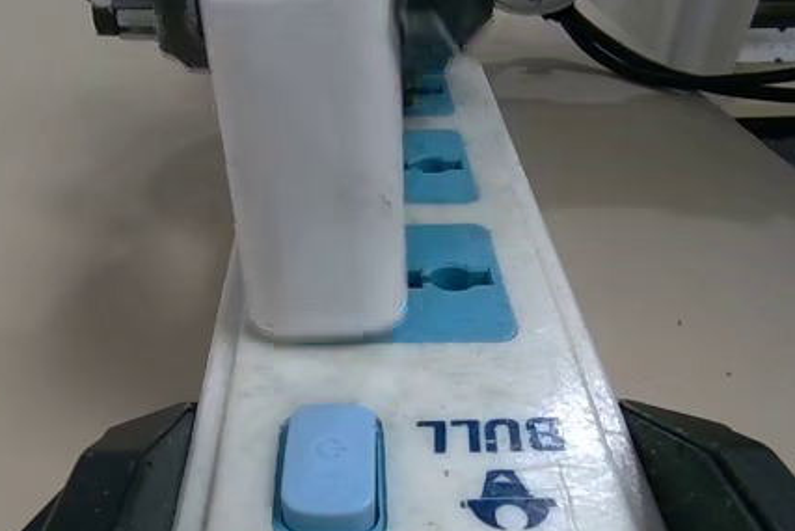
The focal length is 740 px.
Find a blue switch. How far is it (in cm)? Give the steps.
Location: (326, 472)
Endpoints: (276, 472), (382, 472)
Apparent size = 382 − 276 = 106 px
True size ≈ 1.2 cm
Distance from the camera = focal length × true size ÷ apparent size = 740 × 1.2 ÷ 106 = 8.4 cm
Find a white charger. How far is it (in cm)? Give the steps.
Location: (302, 149)
Endpoints: (222, 136), (402, 128)
Apparent size = √((402 − 222)² + (136 − 128)²) = 180 px
True size ≈ 2.1 cm
Distance from the camera = focal length × true size ÷ apparent size = 740 × 2.1 ÷ 180 = 8.6 cm
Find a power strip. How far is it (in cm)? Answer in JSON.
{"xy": [421, 483], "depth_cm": 8.7}
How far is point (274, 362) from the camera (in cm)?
10.3
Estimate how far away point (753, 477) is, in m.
0.074
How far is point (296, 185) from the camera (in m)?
0.087
